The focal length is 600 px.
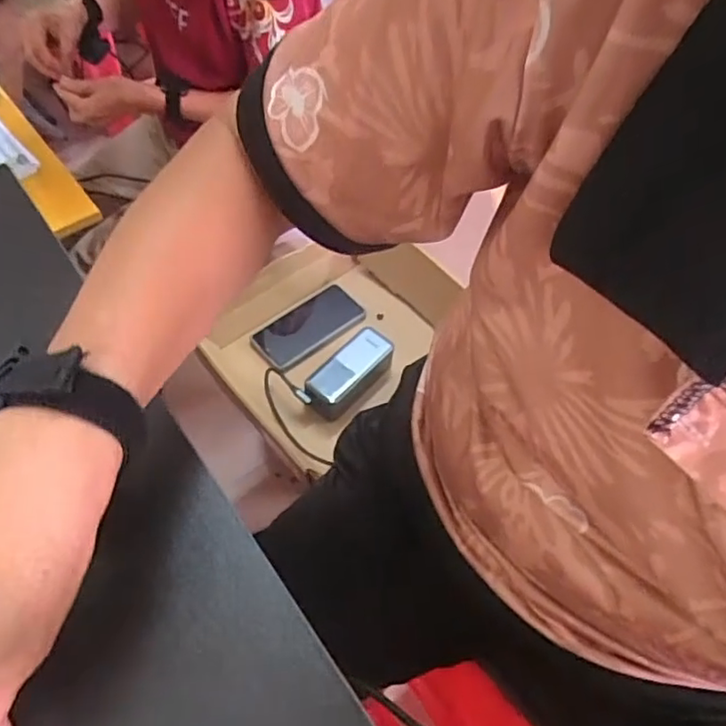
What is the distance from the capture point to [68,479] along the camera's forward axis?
21.7cm

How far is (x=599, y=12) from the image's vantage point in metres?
0.183

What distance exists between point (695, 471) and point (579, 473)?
7.4cm

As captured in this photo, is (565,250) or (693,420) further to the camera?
(565,250)

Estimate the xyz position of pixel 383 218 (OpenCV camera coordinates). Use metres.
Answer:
(0.010, -0.072, 0.301)

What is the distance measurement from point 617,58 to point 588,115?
0.058 feet

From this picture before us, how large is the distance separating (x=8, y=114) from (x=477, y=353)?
0.958m

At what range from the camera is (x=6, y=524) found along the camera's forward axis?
8.03 inches

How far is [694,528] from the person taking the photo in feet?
0.860

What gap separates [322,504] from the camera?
19.80 inches

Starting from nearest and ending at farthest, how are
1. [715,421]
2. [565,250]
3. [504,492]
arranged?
[715,421]
[565,250]
[504,492]

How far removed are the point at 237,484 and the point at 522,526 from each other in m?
0.824

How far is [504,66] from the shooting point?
0.651 feet

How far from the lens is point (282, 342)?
88.7 centimetres

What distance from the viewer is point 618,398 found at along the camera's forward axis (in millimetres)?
243

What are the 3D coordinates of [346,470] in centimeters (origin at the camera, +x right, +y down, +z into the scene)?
(-1.4, 9.1, 50.9)

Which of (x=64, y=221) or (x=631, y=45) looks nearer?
(x=631, y=45)

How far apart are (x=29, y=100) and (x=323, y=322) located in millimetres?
1358

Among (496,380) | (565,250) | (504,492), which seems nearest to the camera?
(565,250)

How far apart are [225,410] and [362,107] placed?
2.908 ft

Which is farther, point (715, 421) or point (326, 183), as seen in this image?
point (326, 183)

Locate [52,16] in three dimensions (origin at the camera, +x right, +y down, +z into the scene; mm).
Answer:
(-436, -485, 839)

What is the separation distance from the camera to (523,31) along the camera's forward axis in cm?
19.3
